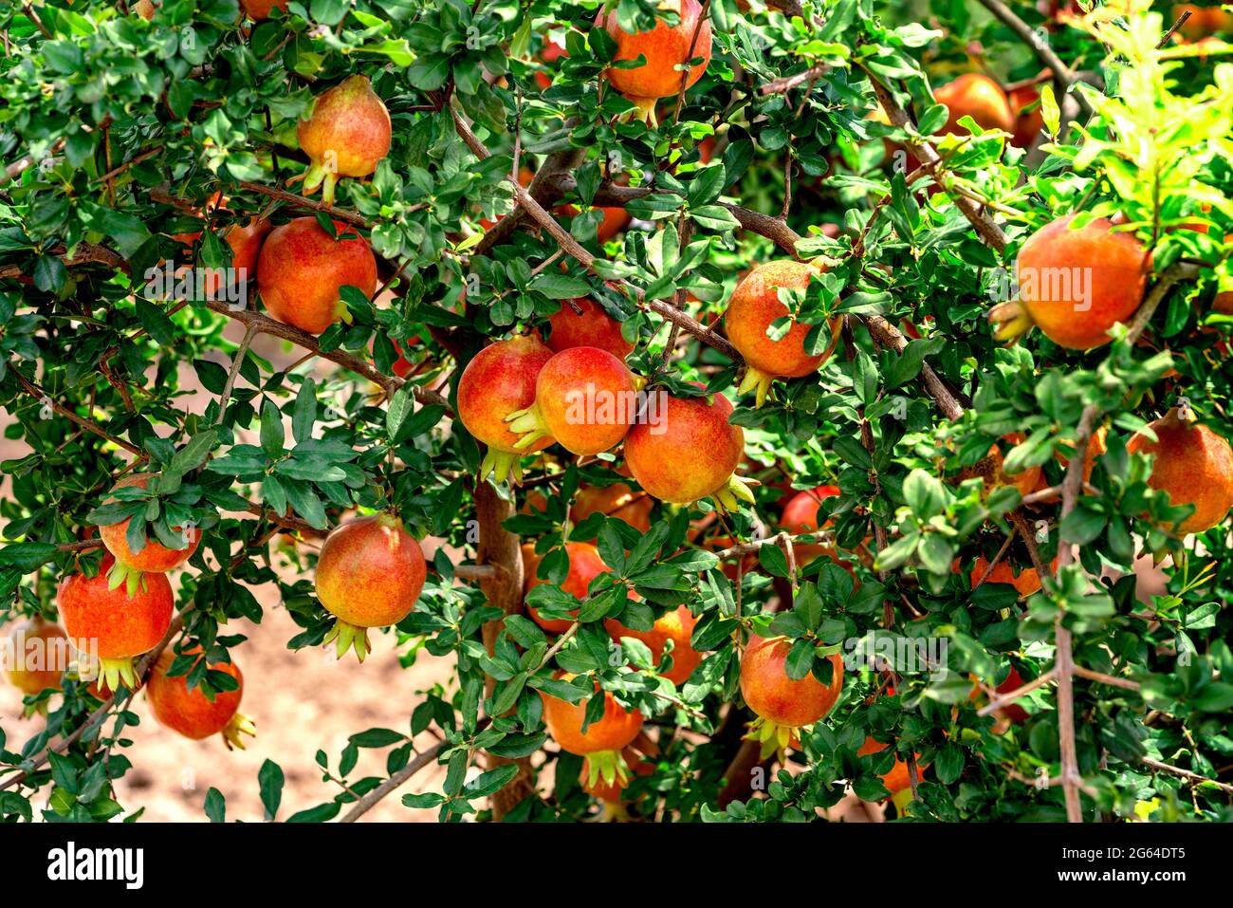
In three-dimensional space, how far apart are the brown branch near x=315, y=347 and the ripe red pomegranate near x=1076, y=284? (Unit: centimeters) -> about 52 cm
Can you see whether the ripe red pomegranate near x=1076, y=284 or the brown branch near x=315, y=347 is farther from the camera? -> the brown branch
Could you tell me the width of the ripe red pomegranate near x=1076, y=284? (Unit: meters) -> about 0.07 m
